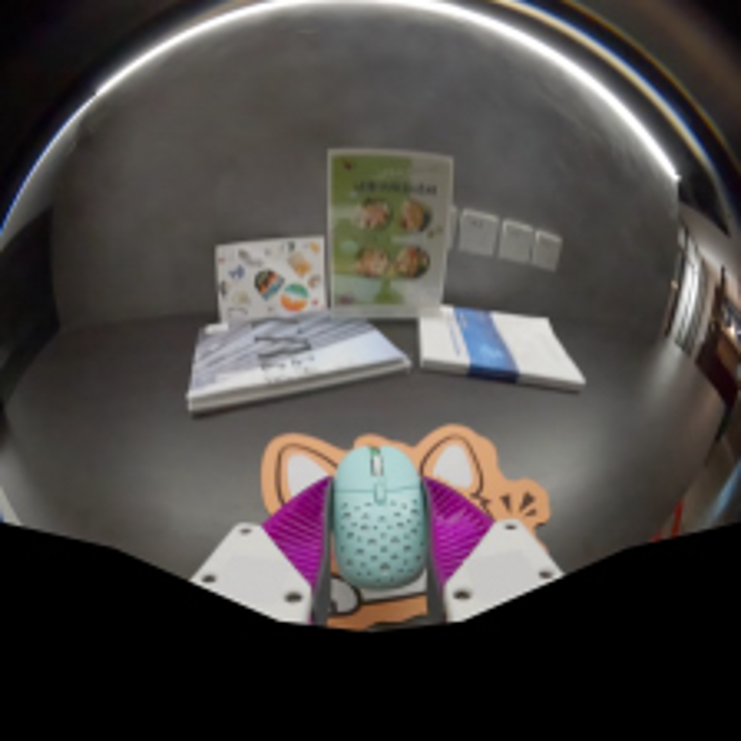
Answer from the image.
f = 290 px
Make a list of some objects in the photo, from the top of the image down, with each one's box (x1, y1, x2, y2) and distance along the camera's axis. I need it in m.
1. green picture book: [327, 149, 453, 318], 0.440 m
2. white wall socket: [460, 208, 500, 258], 0.545 m
3. white wall socket: [500, 222, 533, 265], 0.556 m
4. white wall socket: [533, 232, 562, 271], 0.578 m
5. white card with stickers: [215, 235, 327, 324], 0.497 m
6. white book with blue band: [420, 304, 586, 390], 0.460 m
7. white and grey book: [185, 314, 410, 414], 0.402 m
8. orange cat-shaped mouse pad: [261, 427, 549, 629], 0.279 m

